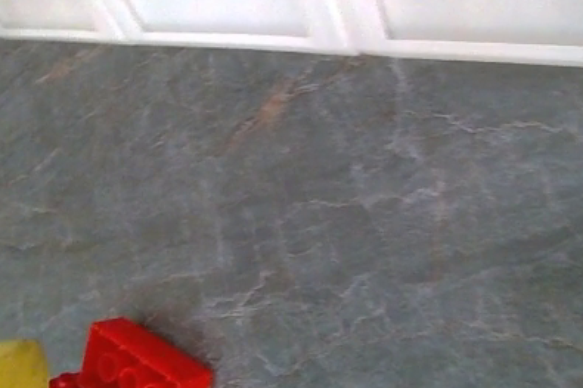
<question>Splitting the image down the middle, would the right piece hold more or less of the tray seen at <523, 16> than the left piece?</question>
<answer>more</answer>
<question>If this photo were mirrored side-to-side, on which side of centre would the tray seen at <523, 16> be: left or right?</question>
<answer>left</answer>
